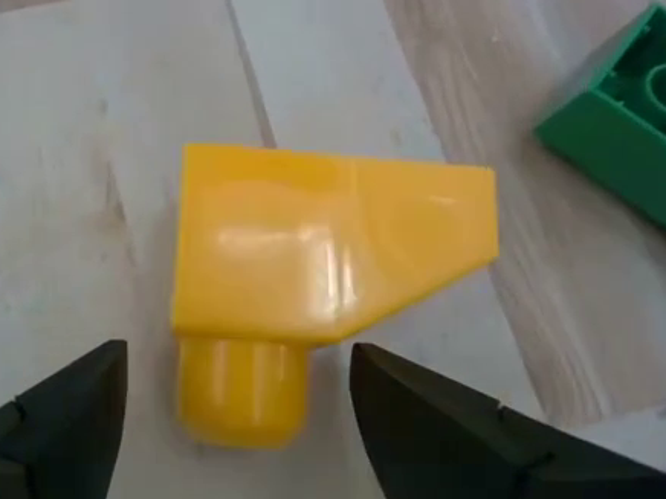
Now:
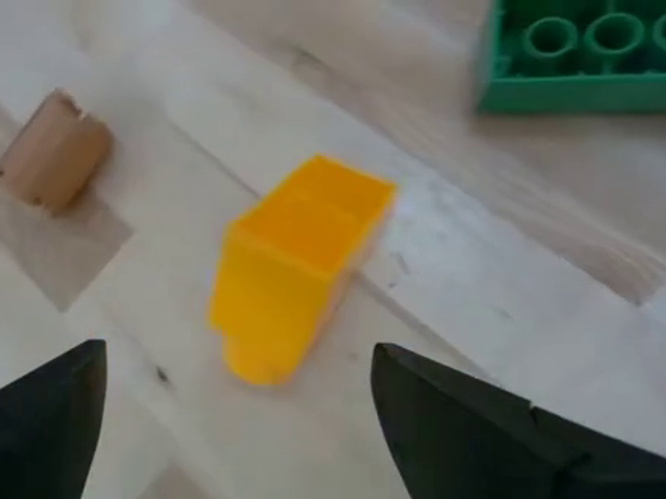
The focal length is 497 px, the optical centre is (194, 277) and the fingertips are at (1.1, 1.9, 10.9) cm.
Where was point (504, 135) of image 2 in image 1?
[539, 175]
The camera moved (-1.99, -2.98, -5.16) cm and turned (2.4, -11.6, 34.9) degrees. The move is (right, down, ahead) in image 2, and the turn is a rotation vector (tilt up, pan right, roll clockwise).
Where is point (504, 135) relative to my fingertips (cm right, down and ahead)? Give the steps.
Match in image 1: (539, 175)
Lens distortion: small
Without the rotation = (539, 175) rotated by (-2.4, 11.6, -34.9) degrees = (557, -55)
Disparity in y = -55 - 135 = -190 px
Pixels from centre = -55 - 277 = -332 px
Depth = (focal length * move down - pixels from centre * move ahead) / disparity = (497 * (-2.98) - (-332) * (-5.16)) / (-190) = (-1481.06 - 1713.12) / (-190) = -3194.18 / (-190) = 16.8 cm
Right of the camera ≈ 10.6 cm
Down from the camera ≈ -4.9 cm
From the fingertips = (right, down, depth) - fingertips = (10.6, -4.9, 16.8) - (1.1, 1.9, 10.9) = (9.5, -6.8, 5.9) cm
Is that point where the fingertips would close? no
